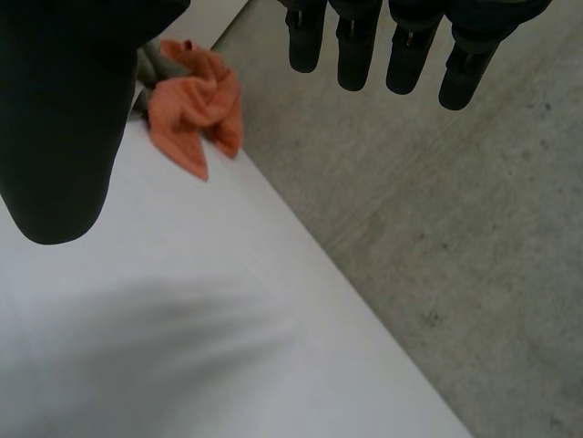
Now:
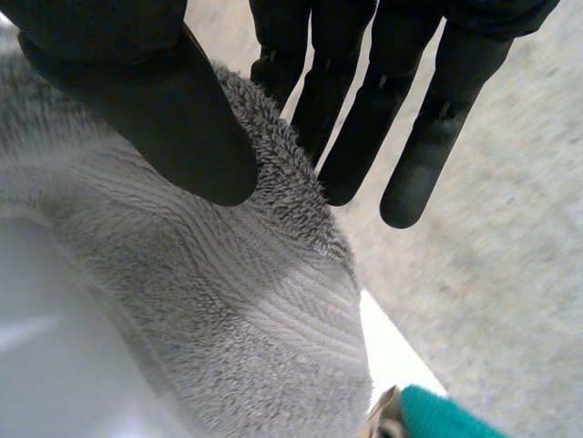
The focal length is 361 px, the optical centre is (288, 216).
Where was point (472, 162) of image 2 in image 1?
[567, 281]
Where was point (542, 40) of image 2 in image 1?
out of view
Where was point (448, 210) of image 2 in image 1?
[547, 330]
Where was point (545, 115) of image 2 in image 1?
out of view
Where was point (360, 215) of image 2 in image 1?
[446, 332]
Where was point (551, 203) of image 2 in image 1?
out of view
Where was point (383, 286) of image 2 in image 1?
[478, 414]
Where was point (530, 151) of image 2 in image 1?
out of view
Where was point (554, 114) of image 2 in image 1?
out of view
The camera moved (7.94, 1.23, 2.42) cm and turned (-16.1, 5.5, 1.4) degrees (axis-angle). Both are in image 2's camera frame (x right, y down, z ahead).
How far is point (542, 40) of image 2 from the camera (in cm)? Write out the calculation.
In image 1: out of view, so can't triangulate
Depth ≈ 47.6 cm
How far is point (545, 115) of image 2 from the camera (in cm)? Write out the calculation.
In image 1: out of view, so can't triangulate
Depth ≈ 48.6 cm
